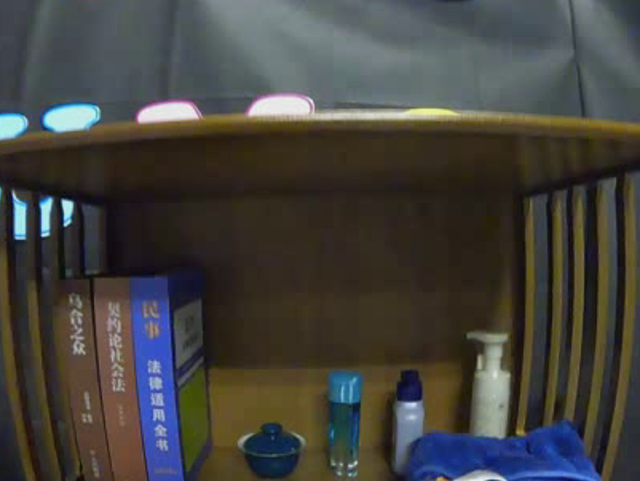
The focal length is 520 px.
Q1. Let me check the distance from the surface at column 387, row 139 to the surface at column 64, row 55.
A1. My estimate is 1048 mm.

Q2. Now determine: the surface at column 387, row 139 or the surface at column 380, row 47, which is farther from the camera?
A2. That's the surface at column 380, row 47.

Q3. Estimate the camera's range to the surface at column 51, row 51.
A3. Roughly 1050 mm.

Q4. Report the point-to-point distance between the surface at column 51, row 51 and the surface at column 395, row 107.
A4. My estimate is 811 mm.

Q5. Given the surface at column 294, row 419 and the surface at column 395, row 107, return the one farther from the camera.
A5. The surface at column 395, row 107 is more distant.

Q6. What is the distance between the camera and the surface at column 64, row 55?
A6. Depth: 1052 mm.

